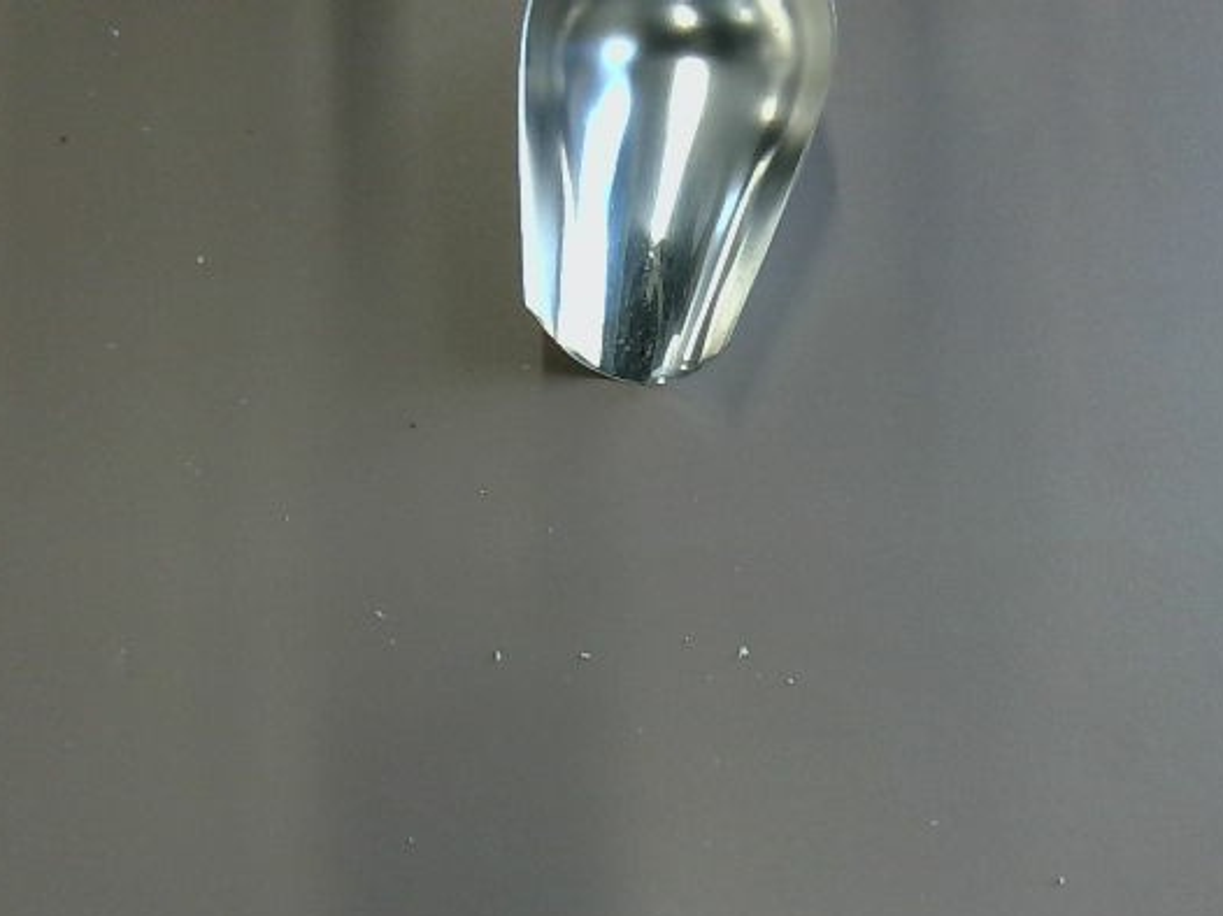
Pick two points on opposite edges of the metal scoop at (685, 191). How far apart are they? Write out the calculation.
Physical size ≈ 8.3 cm
Opposite edges: (521, 191), (789, 191)
Apparent size = 789 - 521 = 268 px
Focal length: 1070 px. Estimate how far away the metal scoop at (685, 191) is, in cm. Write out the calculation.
Depth = focal length * physical size / apparent size = 1070 * 8.3 / 268 = 33.1 cm
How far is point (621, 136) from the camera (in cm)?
34.0
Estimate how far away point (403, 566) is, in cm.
35.7
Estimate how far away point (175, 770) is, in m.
0.356
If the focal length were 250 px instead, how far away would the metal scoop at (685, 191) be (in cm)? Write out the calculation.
Depth = focal length * physical size / apparent size = 250 * 8.3 / 268 = 7.7 cm
